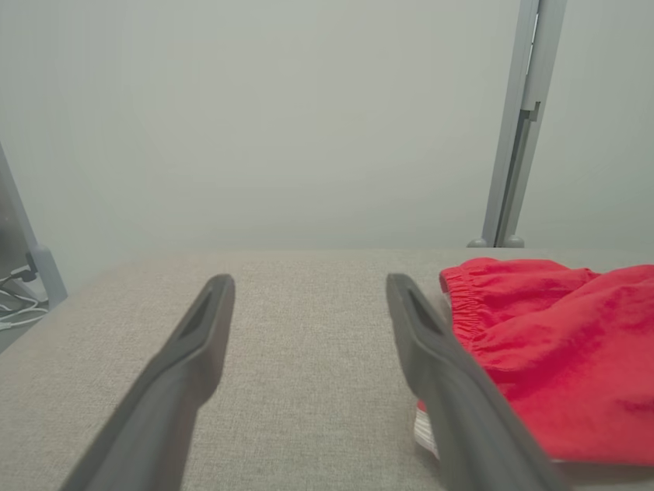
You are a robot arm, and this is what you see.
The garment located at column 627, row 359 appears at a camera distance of 9 inches.
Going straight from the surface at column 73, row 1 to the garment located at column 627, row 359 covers 33 inches.
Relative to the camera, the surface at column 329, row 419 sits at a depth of 9 inches.
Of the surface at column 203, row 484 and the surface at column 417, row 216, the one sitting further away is the surface at column 417, row 216.
